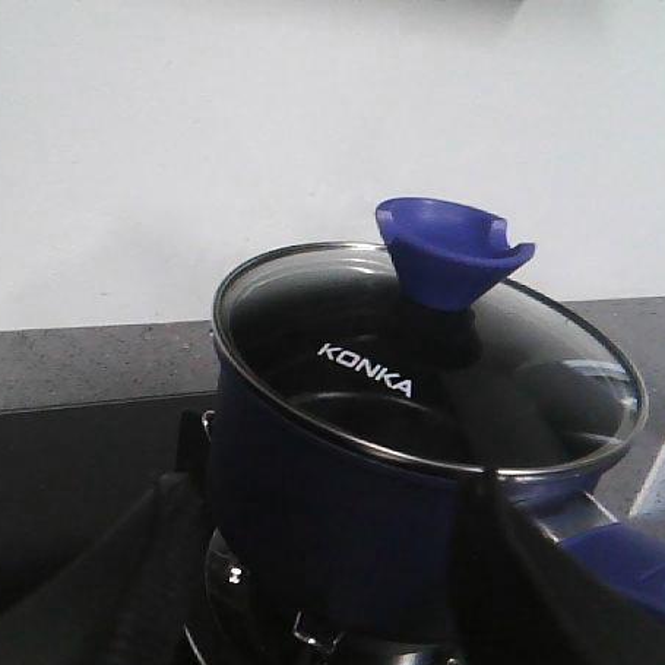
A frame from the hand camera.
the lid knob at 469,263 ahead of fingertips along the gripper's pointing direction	5.1 inches
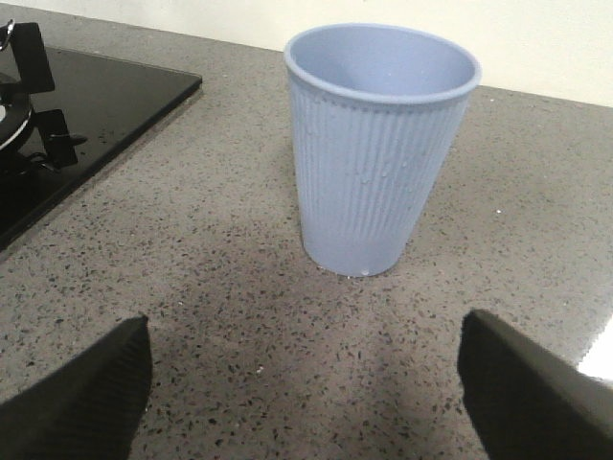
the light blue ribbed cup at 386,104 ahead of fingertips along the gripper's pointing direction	2.7 inches
